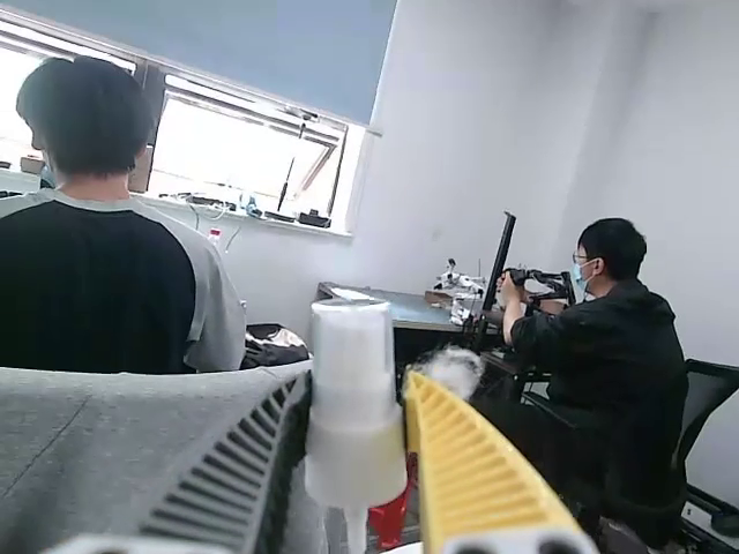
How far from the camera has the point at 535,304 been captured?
7.357 ft

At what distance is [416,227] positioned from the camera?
2.944m

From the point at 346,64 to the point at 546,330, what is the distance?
1552 mm

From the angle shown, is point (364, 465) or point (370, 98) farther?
point (370, 98)

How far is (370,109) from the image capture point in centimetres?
262.4

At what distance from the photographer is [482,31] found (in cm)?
294.9

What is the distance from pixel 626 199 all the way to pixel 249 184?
208.9 cm

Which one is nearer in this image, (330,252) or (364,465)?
(364,465)

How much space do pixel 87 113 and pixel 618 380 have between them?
1766mm

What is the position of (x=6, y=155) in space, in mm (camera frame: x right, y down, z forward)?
(-1398, -474, 2005)

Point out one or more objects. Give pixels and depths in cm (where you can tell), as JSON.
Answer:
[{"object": "back-room table", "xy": [413, 311], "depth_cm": 259.8}, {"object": "window", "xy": [244, 151]}]

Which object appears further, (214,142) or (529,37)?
(529,37)

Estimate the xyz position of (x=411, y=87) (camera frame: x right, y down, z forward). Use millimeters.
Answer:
(222, -1021, 2788)

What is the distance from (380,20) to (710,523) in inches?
127.37

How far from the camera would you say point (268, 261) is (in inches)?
99.82

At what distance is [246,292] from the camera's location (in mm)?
2506

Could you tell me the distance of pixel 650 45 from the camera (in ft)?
9.590

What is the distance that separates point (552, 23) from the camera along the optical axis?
319.3 centimetres
